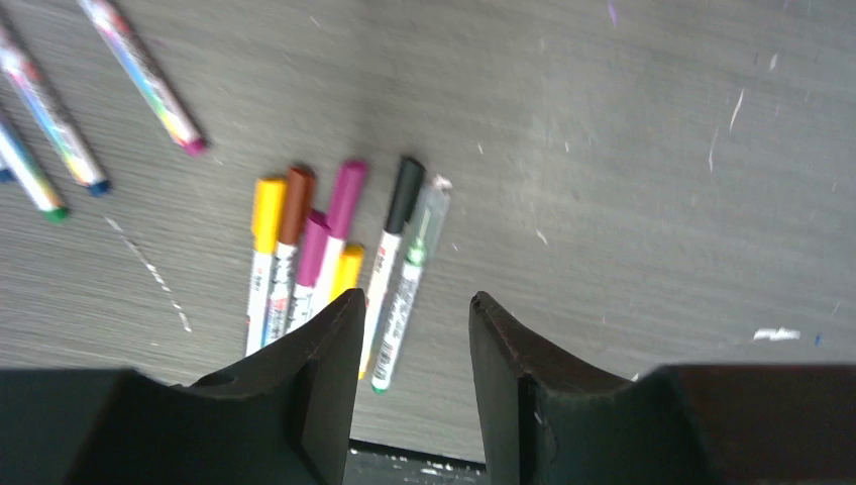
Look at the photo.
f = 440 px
1. How far are the pincers' tips from the dark pen cap at column 411, row 171?
About 3.6 inches.
